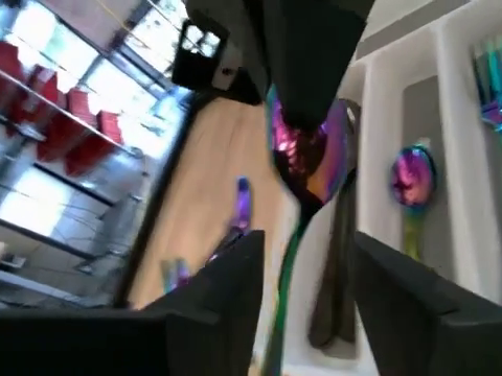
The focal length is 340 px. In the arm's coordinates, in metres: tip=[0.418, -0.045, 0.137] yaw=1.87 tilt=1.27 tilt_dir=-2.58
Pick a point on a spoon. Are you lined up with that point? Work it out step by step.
Spoon: pixel (305, 157)
Going straight down, the gripper lands at: (451, 364)
Offset right in the image ≈ 0.019 m (as if seen from straight overhead; perspective puts the point's pixel left of the landing spot)
Offset up in the image ≈ 0.010 m
Image right, in the arm's axes = (cos(yaw), sin(yaw)) = (cos(1.87), sin(1.87)) = (-0.295, 0.956)
Image up, in the arm's axes = (-sin(yaw), cos(yaw)) = (-0.956, -0.295)
Move = offset right × image right + offset up × image up = 0.019 × (-0.295, 0.956) + 0.010 × (-0.956, -0.295) = (-0.015, 0.015) m
Target = tip + move = (0.418, -0.045) + (-0.015, 0.015) = (0.403, -0.030) m
Distance to move = √((-0.015)² + 0.015²) = 0.021 m
Lined up (within 0.02 m)? 0.021 ≥ 0.02, so no
